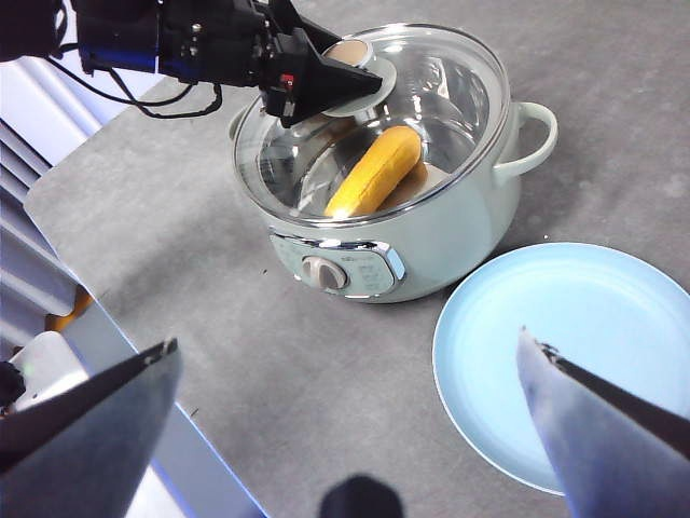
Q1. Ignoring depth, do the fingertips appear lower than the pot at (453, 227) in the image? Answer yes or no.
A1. Yes

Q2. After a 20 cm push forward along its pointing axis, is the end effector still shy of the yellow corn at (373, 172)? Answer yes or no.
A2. Yes

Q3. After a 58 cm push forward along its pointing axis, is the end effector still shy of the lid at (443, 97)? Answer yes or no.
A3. No

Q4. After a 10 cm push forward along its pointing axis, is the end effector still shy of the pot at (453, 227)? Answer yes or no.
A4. Yes

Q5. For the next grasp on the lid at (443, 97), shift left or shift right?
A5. Right

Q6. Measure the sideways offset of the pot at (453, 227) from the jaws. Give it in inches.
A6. Right 3.1 in

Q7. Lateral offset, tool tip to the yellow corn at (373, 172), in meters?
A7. Right 0.019 m

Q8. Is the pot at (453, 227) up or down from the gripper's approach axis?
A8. Down

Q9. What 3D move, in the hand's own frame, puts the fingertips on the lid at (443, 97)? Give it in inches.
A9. Right 3.4 in, then up 1.8 in, then forward 14.8 in

